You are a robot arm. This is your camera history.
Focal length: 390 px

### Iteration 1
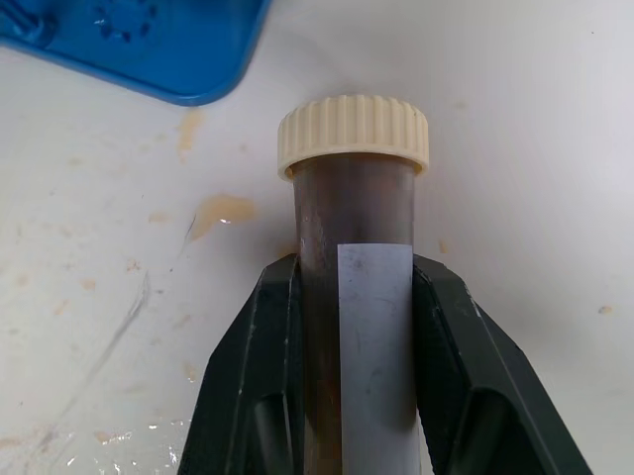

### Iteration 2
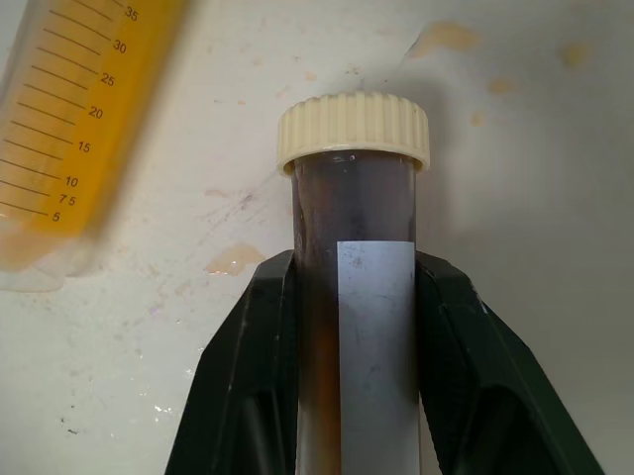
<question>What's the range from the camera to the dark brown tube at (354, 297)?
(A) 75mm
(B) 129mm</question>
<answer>(A)</answer>
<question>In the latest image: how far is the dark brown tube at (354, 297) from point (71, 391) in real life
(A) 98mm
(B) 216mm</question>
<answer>(A)</answer>
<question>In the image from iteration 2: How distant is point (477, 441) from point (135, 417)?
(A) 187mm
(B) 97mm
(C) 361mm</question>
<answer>(B)</answer>
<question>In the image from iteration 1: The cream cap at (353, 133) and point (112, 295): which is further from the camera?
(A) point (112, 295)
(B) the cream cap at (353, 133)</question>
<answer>(A)</answer>
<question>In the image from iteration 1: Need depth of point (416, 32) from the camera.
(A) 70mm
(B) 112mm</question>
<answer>(B)</answer>
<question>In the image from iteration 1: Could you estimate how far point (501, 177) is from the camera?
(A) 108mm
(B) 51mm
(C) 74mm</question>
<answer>(A)</answer>
